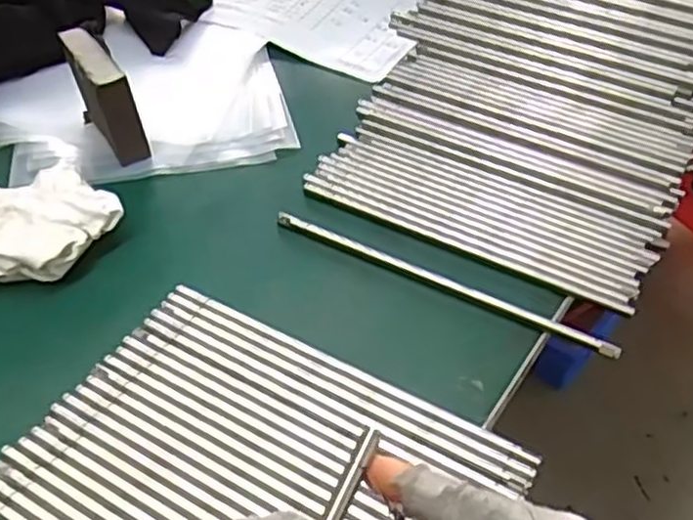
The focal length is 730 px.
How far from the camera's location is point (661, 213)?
50.3 centimetres

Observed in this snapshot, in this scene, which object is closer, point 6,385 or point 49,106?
point 6,385

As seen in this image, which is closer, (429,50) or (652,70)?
(652,70)

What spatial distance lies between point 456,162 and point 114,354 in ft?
0.94

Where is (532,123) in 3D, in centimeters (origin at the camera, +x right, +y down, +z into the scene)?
(14.6, -10.7, 57.3)

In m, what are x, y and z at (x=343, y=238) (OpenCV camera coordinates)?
(-0.002, -0.014, 0.504)

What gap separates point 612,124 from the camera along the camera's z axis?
0.56 m

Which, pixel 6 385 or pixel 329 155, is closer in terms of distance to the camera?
pixel 6 385

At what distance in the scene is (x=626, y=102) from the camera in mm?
557

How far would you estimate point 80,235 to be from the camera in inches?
18.69

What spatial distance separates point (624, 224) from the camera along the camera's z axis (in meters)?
0.51

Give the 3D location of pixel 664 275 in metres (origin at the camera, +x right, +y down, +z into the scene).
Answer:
(0.602, 0.029, 1.381)

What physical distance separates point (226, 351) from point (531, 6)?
388 mm

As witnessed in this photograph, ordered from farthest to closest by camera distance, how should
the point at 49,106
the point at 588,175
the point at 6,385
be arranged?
1. the point at 49,106
2. the point at 588,175
3. the point at 6,385

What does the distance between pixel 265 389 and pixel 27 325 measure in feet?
0.50

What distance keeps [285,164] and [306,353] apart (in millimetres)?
177

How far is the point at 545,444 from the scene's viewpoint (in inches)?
45.18

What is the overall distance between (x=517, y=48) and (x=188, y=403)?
390mm

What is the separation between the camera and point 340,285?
477 millimetres

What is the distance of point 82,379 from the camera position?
0.42m

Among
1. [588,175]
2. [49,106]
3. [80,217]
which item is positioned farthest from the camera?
[49,106]

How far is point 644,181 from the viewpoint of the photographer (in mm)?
529

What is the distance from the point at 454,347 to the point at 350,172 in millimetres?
169
